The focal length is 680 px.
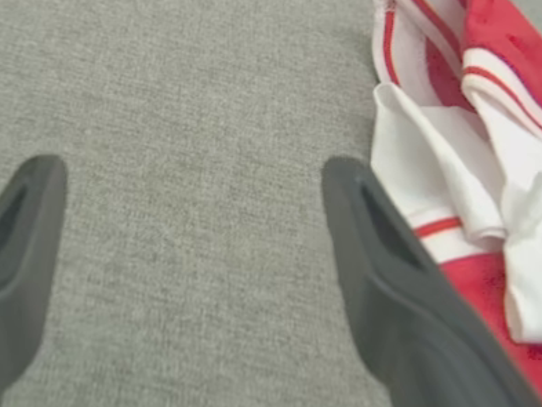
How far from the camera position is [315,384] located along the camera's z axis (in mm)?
176

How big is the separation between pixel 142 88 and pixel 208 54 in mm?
34

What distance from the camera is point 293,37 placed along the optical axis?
0.265 metres

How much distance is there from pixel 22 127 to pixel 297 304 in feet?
0.303

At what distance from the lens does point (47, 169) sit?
0.103 m

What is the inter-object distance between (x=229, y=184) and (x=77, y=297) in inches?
2.33

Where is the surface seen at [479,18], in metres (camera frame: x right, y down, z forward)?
(0.069, -0.062, 0.227)

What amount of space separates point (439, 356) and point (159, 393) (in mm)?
101

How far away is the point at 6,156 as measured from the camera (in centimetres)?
18.2

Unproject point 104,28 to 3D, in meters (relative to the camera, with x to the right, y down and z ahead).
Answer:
(-0.059, -0.062, 0.230)

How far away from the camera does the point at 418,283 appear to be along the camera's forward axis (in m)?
0.081

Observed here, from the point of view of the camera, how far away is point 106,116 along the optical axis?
204 millimetres

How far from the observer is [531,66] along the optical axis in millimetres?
235

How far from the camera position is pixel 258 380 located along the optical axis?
17.1 centimetres

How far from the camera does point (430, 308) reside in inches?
3.10

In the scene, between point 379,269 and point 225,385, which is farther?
point 225,385

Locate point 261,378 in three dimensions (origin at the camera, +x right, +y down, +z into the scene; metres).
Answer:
(-0.003, 0.042, 0.172)

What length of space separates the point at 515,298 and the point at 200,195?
0.289 feet

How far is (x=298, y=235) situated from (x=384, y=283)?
0.392ft
